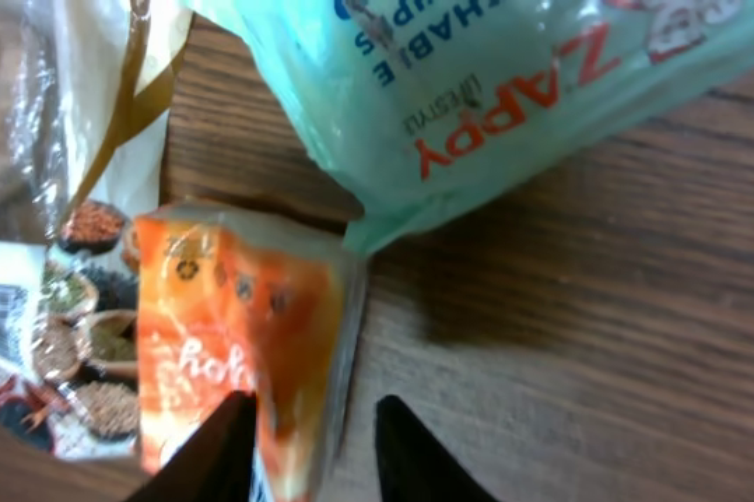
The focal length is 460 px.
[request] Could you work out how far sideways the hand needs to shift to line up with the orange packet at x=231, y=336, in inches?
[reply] left 0.8 inches
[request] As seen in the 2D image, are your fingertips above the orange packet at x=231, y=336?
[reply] no
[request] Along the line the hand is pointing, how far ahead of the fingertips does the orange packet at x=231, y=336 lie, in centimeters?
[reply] 1.2 centimeters
